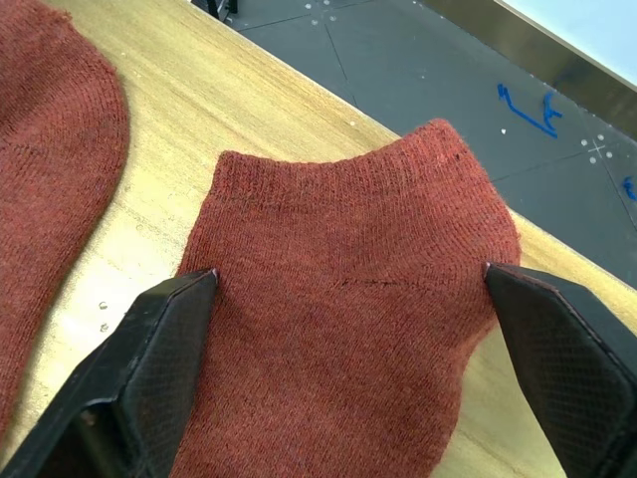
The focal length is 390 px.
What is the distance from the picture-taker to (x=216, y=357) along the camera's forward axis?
0.097 m

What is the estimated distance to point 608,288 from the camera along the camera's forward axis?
116mm

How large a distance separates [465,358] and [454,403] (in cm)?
1.1

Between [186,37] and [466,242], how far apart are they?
0.107 m

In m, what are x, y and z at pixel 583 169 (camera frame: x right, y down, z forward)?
(0.591, -0.152, 0.867)

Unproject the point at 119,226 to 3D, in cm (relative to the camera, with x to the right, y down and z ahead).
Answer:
(-5.4, -0.3, 10.5)

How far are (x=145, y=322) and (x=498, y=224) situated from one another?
9.0 centimetres

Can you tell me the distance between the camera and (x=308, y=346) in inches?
3.86

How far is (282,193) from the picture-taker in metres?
0.111

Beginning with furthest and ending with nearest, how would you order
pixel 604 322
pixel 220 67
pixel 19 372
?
pixel 220 67, pixel 19 372, pixel 604 322

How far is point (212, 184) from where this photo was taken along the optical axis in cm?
11.0

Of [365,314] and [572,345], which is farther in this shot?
[365,314]

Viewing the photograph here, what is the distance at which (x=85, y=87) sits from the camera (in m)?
0.111

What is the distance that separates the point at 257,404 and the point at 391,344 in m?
0.036

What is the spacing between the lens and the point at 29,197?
10.1 cm

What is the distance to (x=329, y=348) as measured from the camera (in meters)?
0.098

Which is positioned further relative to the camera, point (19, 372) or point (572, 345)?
point (19, 372)

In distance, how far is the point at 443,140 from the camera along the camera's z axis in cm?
11.4

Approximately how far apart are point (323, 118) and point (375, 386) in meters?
0.079

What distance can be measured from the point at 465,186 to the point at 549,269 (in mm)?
34

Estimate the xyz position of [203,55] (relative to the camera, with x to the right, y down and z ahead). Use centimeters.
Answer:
(-3.7, -5.8, 12.4)

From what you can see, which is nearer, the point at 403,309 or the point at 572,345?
the point at 572,345

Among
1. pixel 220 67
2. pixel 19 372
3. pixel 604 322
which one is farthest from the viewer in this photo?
pixel 220 67
